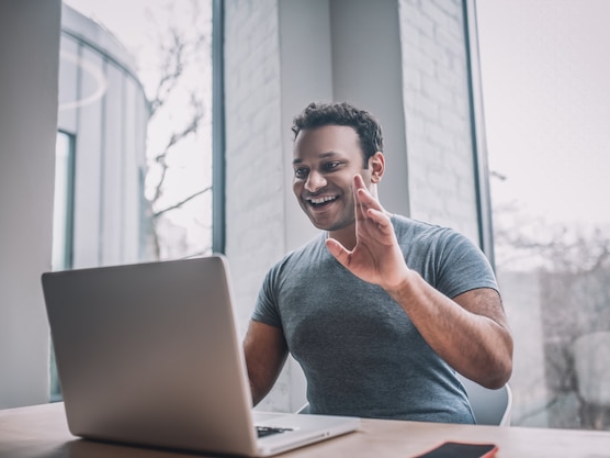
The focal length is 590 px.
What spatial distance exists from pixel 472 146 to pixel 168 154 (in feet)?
3.96

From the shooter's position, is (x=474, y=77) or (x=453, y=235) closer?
(x=453, y=235)

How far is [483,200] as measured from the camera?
86.7 inches

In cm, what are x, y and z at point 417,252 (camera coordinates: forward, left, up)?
(141, -27, -6)

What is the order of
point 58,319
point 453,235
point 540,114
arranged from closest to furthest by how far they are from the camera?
point 58,319 → point 453,235 → point 540,114

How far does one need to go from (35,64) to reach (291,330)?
1.03 m

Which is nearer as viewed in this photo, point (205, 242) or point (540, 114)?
point (540, 114)

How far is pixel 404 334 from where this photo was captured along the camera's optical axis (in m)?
1.33

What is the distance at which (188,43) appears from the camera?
8.09ft

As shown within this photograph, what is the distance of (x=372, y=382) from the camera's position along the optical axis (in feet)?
4.36

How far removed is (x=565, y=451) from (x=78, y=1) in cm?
215

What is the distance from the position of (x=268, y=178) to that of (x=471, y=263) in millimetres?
1093

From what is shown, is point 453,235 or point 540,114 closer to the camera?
point 453,235

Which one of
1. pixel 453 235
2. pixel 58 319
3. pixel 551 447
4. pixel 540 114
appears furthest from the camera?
pixel 540 114

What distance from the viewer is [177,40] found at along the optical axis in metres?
2.45

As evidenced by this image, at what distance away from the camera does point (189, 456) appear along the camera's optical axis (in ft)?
2.47

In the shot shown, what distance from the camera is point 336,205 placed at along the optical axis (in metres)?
1.52

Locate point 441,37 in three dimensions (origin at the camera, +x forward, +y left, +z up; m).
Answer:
(2.27, -0.53, 0.74)

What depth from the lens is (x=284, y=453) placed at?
2.51 feet

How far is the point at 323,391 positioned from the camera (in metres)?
1.40

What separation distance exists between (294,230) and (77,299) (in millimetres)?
1350

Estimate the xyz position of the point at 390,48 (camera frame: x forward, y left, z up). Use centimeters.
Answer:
(220, -32, 67)

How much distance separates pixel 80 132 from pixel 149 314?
1.68 metres
